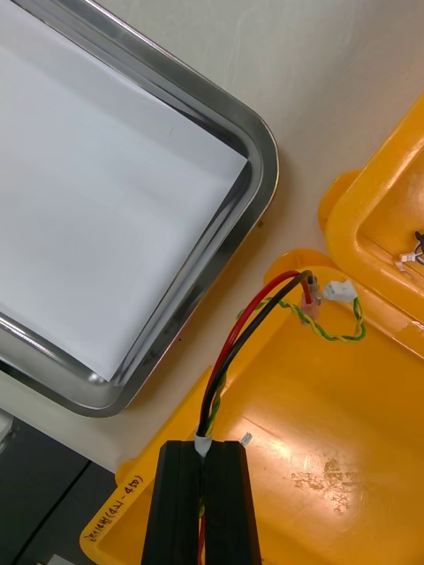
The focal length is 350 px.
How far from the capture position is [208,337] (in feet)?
0.906

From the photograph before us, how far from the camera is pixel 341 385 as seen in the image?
0.891 ft

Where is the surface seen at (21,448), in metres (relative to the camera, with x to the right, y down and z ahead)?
(-0.301, 0.274, 0.567)

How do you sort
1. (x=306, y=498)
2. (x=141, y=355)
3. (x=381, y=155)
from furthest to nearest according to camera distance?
(x=306, y=498) → (x=141, y=355) → (x=381, y=155)

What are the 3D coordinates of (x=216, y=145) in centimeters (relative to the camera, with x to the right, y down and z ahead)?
(0.8, -8.7, 22.2)

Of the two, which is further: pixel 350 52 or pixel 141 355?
pixel 141 355

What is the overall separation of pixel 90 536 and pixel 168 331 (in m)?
0.182

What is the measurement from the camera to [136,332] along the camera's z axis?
0.921 ft

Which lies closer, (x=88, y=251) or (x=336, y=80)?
(x=336, y=80)

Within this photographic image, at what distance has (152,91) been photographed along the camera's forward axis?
215 mm

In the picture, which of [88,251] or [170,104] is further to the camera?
[88,251]

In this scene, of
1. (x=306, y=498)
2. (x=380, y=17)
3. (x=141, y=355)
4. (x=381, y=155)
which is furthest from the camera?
(x=306, y=498)

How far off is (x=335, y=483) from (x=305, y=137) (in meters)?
0.288

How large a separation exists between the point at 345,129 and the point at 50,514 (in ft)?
1.968

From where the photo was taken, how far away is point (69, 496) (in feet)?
1.694

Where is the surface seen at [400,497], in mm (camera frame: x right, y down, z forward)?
(171, 188, 301)

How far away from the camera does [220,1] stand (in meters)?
0.200

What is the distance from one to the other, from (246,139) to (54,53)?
0.136m

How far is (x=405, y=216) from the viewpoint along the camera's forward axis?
22.4 centimetres

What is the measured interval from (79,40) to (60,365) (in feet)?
0.777

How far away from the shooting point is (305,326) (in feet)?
0.850

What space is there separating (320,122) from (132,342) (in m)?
0.210

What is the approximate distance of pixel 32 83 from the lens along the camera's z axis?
226mm
